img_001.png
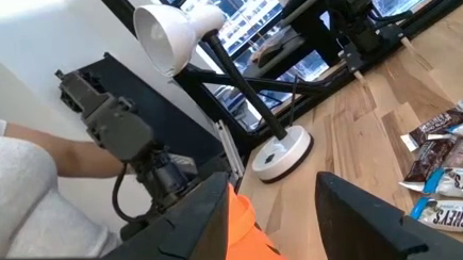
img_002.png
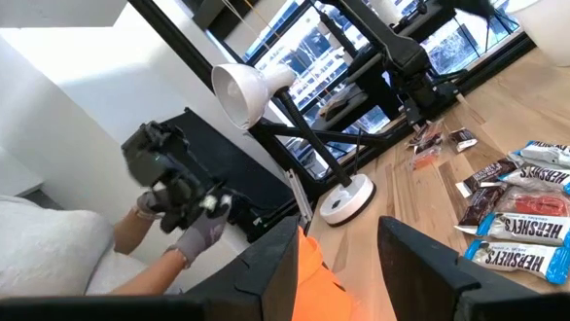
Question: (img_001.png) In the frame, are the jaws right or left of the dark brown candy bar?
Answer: left

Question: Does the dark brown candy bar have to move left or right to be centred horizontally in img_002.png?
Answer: left

